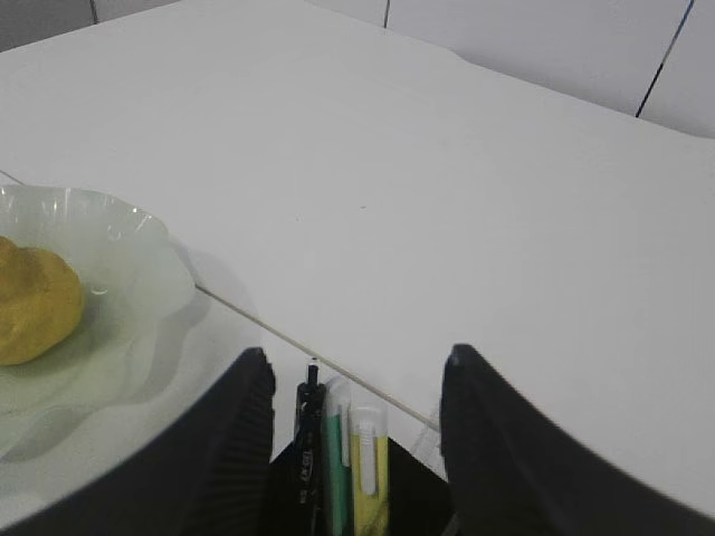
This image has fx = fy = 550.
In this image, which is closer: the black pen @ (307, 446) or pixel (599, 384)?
the black pen @ (307, 446)
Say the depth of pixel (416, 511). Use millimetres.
229 millimetres
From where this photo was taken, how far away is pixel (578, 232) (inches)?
20.9 inches
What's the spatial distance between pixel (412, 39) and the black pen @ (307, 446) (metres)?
0.805 metres
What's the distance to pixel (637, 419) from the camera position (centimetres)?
37.0 centimetres
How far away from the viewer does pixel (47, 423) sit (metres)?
0.319 metres
